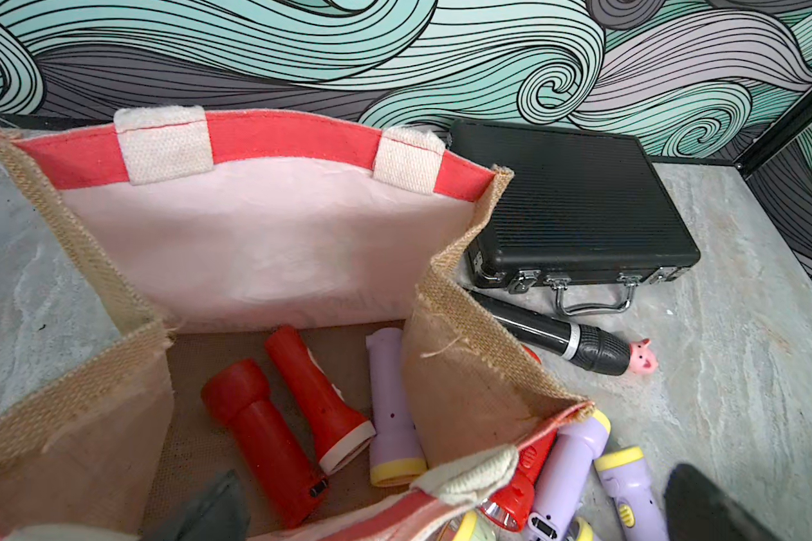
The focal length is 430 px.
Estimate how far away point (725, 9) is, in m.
0.57
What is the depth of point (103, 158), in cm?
20.1
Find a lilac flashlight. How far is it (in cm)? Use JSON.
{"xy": [580, 437], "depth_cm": 40.5}
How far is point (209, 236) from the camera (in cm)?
27.5
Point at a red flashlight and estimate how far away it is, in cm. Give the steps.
Pixel: (343, 431)
Edges: (290, 326), (353, 459)
Size in the image = sqrt((353 - 290)^2 + (459 - 326)^2) = 147 px
True size: about 11.6 cm
Depth = focal length * true size / size in the image = 430 * 11.6 / 147 = 33.9 cm
